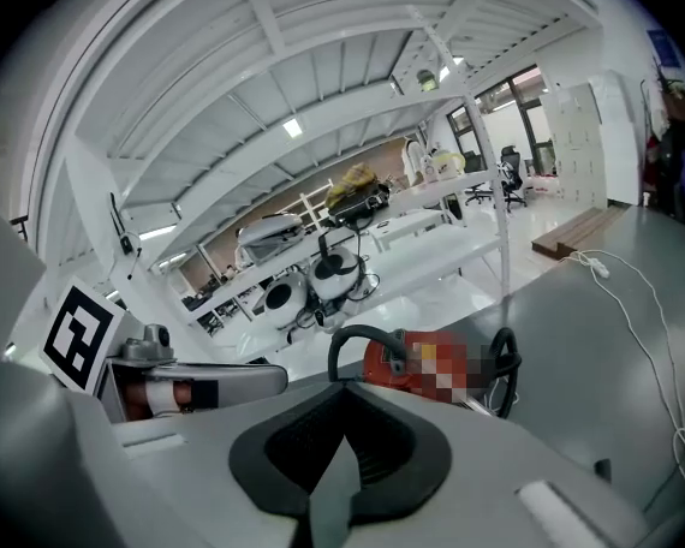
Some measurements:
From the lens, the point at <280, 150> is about 64.3 centimeters away.
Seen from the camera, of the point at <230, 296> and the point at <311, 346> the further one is the point at <311, 346>.
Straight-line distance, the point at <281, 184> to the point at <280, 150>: 60.6 centimeters.
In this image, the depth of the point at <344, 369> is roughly 100.1 centimeters.
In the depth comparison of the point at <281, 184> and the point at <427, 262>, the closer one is the point at <427, 262>.
